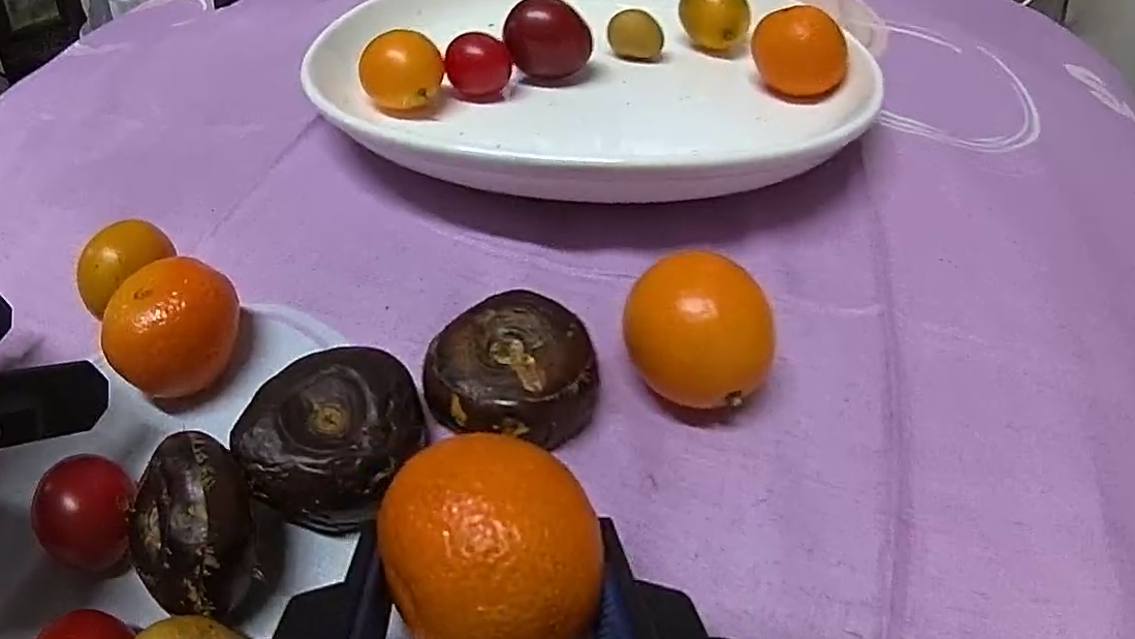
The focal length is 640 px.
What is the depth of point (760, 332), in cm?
13.8
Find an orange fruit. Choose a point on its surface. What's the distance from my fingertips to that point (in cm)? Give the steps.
Where the fingertips would meet: pixel (499, 553), depth ~ 12.9 cm
Orange fruit: pixel (486, 530), depth ~ 9.4 cm
Forward = object depth - fingertip depth = 9.4 - 12.9 = -3.5 cm
Right of the fingertips ~ -0.2 cm
Down from the fingertips ~ -1.3 cm
Straight-line distance = sqrt(forward**2 + right**2 + down**2) = sqrt((-3.5)**2 + (-0.2)**2 + (-1.3)**2) = 3.7 cm
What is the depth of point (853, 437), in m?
0.145
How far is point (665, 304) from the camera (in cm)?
14.3
